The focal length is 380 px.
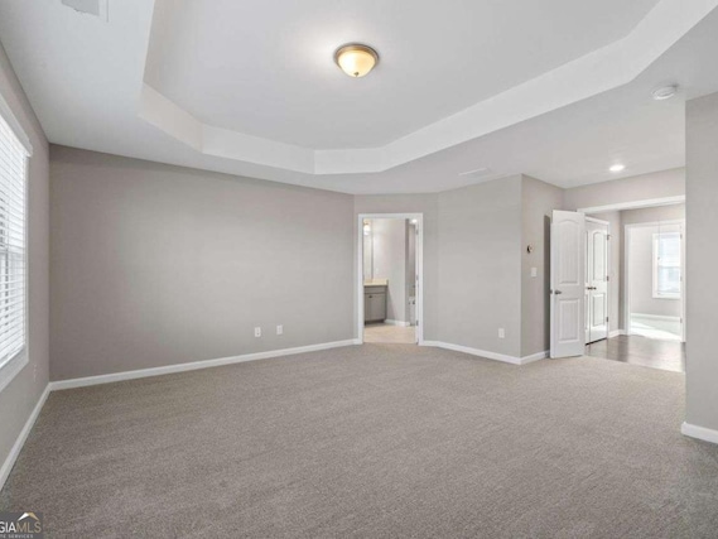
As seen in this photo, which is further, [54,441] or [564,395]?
[564,395]

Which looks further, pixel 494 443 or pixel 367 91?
pixel 367 91

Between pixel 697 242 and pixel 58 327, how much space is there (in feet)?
18.4

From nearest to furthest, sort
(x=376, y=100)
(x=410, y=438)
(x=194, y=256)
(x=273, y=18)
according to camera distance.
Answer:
(x=273, y=18) < (x=410, y=438) < (x=376, y=100) < (x=194, y=256)

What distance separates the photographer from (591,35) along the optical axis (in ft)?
7.81

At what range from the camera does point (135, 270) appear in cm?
426

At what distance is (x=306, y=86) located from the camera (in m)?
3.11

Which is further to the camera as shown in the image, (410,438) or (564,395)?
(564,395)

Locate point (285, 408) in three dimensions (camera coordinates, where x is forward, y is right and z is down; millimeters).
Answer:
(3328, -638, 1216)

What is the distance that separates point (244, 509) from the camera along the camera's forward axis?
1.94 meters

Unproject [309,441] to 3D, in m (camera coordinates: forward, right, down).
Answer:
(2.69, -0.35, 1.22)

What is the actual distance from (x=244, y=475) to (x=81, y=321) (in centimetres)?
285

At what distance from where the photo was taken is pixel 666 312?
27.7 ft

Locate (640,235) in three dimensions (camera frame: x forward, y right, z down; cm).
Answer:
(877, 663, -80)

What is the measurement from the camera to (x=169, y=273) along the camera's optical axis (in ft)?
14.7

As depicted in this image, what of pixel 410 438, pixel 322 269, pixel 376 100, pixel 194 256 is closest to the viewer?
pixel 410 438

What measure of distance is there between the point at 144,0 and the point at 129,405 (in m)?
3.12

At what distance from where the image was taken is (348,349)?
5.66 m

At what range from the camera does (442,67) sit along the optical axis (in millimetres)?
2766

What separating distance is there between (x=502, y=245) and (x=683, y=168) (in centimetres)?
227

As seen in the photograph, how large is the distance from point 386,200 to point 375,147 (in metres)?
1.56

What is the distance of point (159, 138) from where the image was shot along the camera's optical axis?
11.6 feet

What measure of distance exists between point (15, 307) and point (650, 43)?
14.5 ft
